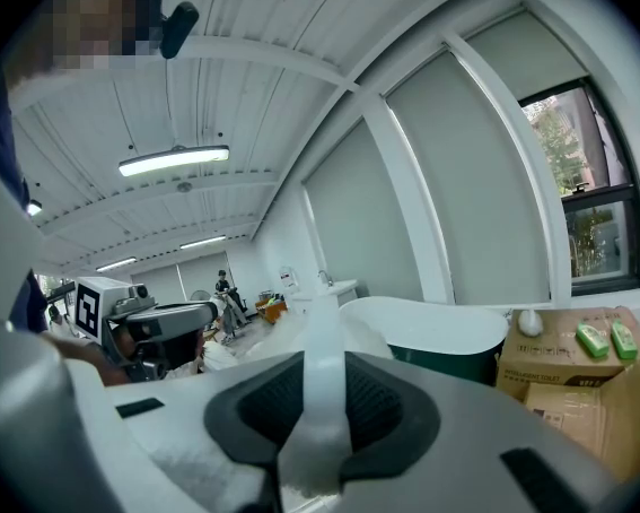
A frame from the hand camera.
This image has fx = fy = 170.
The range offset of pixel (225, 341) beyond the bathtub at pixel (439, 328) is 2.15m.
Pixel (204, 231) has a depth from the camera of 3.68m.
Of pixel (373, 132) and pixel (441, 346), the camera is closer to pixel (441, 346).
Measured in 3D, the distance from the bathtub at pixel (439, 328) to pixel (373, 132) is 1.84m.
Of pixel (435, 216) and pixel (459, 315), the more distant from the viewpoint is pixel (435, 216).
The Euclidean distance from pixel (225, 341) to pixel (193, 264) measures 2.42m.
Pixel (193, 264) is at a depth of 4.27m.
